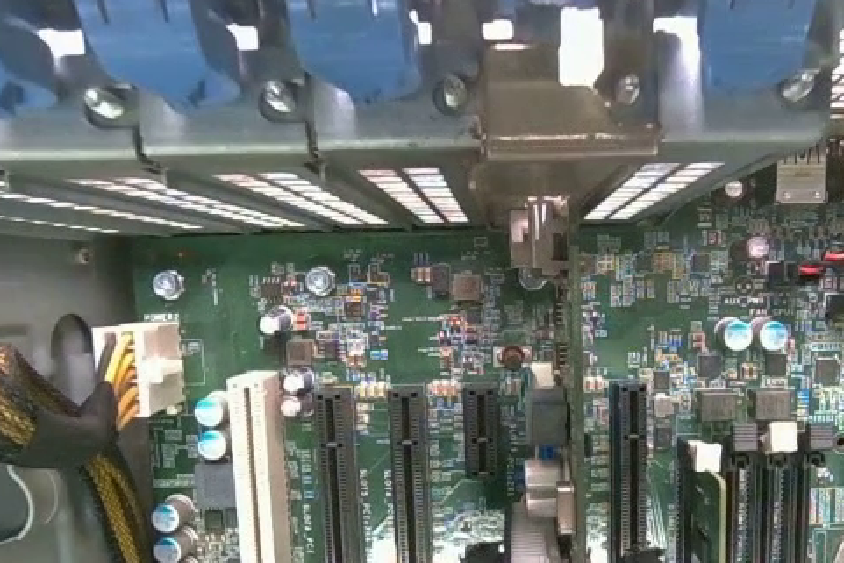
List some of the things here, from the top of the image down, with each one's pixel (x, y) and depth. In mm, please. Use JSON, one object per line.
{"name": "white slot connector", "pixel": [157, 344], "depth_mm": 177}
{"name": "silver cylindrical capacitor", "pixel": [211, 411], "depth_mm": 185}
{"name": "black memory slot", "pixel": [481, 416], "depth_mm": 189}
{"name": "silver cylindrical capacitor", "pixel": [176, 511], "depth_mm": 189}

